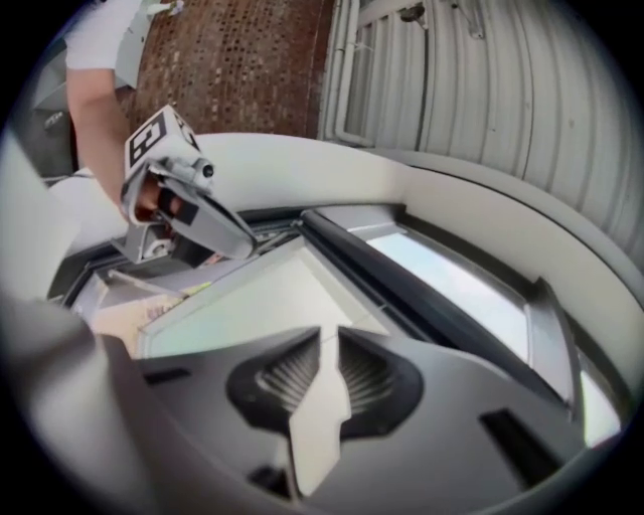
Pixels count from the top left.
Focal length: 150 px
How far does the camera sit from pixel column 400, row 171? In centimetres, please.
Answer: Roughly 77.9 centimetres.
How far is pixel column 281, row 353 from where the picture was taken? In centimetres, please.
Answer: Maybe 6.7 centimetres.
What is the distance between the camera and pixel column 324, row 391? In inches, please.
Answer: It's 9.0 inches away.
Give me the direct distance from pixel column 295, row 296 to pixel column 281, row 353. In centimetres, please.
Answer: Just about 36.1 centimetres.
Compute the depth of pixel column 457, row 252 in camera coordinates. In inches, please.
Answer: It's about 26.0 inches away.
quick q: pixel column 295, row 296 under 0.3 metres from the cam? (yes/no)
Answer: no
